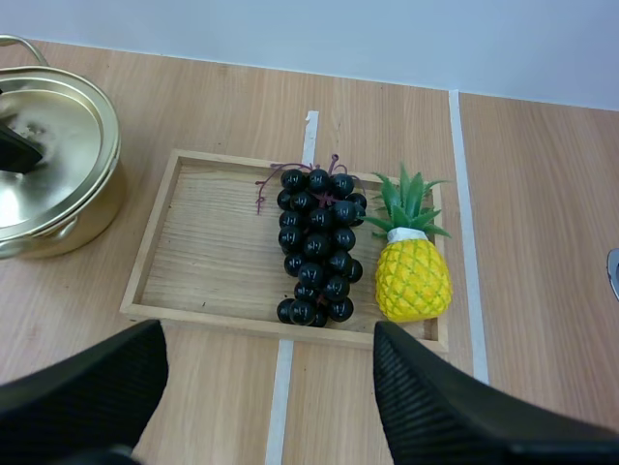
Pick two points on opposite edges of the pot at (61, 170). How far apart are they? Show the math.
Physical size: about 15.8 cm
Opposite edges: (62, 70), (62, 253)
Size in the image = 253 - 70 = 183 px
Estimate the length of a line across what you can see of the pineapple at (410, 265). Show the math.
Physical size: about 12.0 cm
Opposite edges: (401, 176), (416, 320)
Size in the image = sqrt((416 - 401)^2 + (320 - 176)^2) = 145 px
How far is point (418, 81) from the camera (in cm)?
44.4
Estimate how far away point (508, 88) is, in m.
0.439
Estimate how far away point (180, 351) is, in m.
0.304
